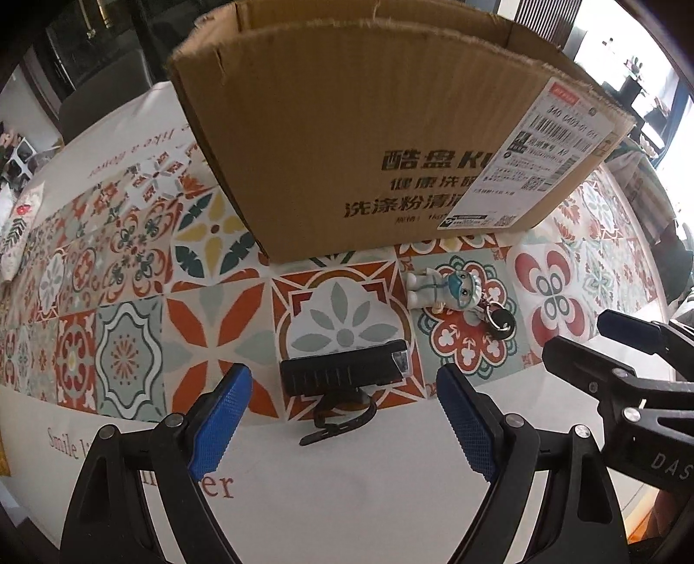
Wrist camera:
<question>Please tell me the depth of the spot at pixel [166, 281] as seen from the camera. Answer in m. Tell me briefly.</question>
<answer>The spot at pixel [166, 281] sits about 0.182 m away.</answer>
<question>How far does the camera sit from the spot at pixel [208, 120] (m)? Tell me briefly.</question>
<answer>The depth is 0.067 m.</answer>
<question>From where this photo was taken, how far away is the spot at pixel [368, 260] (m)? Tell me briefly.</question>
<answer>That's 0.188 m.</answer>
<question>How far is the spot at pixel [208, 120] away from the spot at pixel [369, 199] (m)? Tell me briefly.</question>
<answer>About 0.087 m apart.</answer>
<question>Which lies at a shorter distance from the camera: the spot at pixel [369, 199] or the spot at pixel [354, 143]? Tell me briefly.</question>
<answer>That would be the spot at pixel [354, 143].</answer>
<question>Any idea how far the spot at pixel [166, 281] is from the spot at pixel [368, 260] (m)? Tell me briefly.</question>
<answer>roughly 0.162 m</answer>
